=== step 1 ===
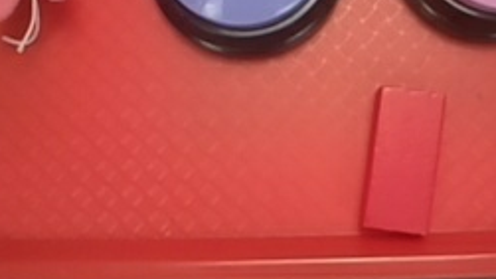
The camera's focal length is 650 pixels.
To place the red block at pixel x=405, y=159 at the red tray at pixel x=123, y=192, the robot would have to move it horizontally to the left in the image.
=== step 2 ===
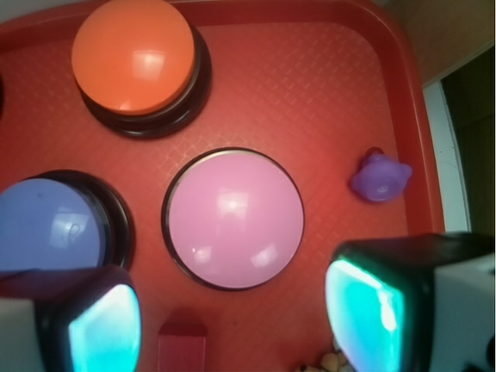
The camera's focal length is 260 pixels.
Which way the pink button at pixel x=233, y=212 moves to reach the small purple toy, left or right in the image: right.
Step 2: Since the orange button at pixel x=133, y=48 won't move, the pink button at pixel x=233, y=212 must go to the left in the image to meet it.
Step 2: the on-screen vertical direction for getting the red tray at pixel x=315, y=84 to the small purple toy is down
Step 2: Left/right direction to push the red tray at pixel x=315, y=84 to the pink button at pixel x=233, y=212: left.
